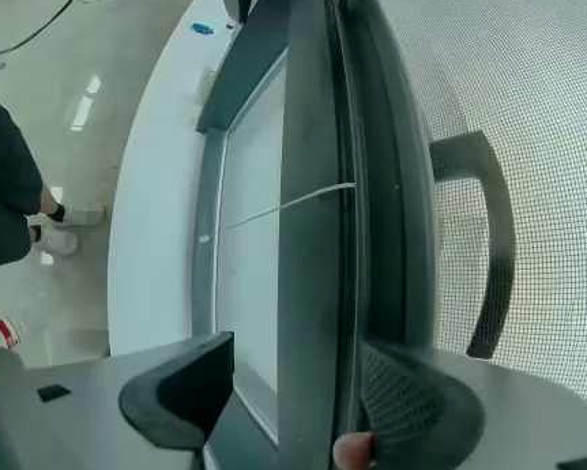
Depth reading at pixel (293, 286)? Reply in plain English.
Roughly 135 millimeters.
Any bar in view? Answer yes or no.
yes
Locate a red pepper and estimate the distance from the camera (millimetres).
No red pepper in view, so I can't say.
